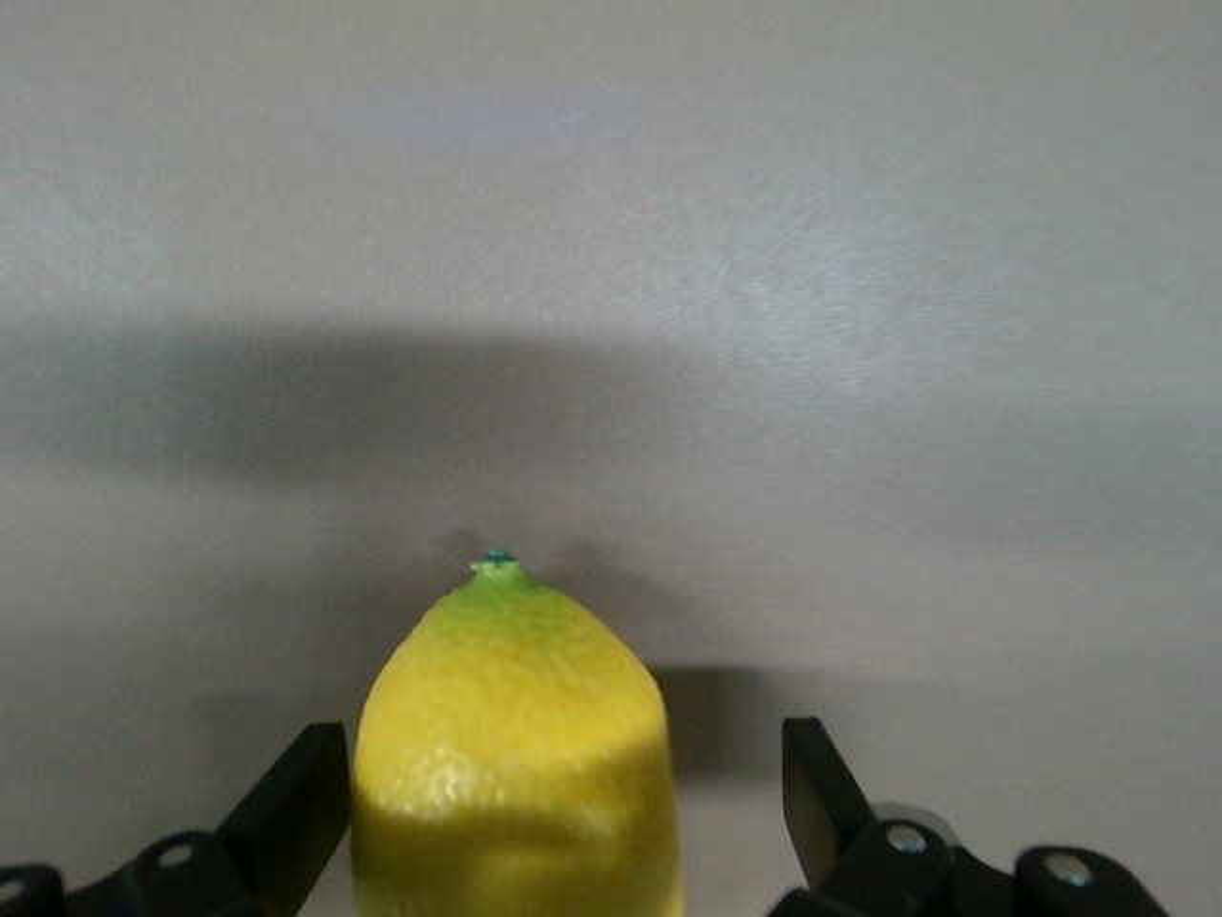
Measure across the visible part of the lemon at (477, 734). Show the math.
Real size ~ 5.3 cm
Opposite edges: (359, 734), (667, 734)
Size in the image = 667 - 359 = 308 px
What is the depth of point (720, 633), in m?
0.166
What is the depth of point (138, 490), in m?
0.157
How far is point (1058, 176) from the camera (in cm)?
15.4
